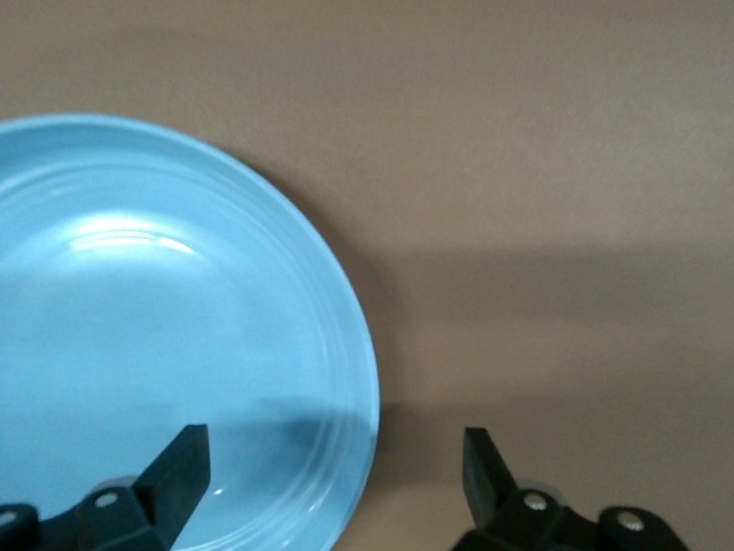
Aligning the TCP with the blue plate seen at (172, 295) requires a shift to the left.
The gripper's remaining advance to be level with the blue plate is 1.4 cm.
Relative to where the jaws point in the wrist view, the blue plate is 5.1 cm up.
